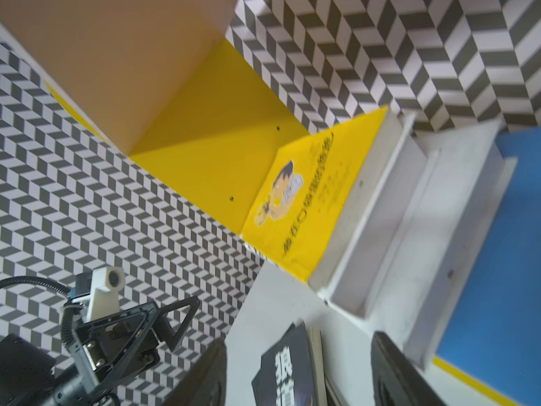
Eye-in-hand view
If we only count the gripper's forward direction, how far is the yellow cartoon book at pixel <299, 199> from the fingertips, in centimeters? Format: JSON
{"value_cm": 15.3}

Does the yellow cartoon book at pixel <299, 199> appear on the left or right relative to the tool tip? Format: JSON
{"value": "right"}

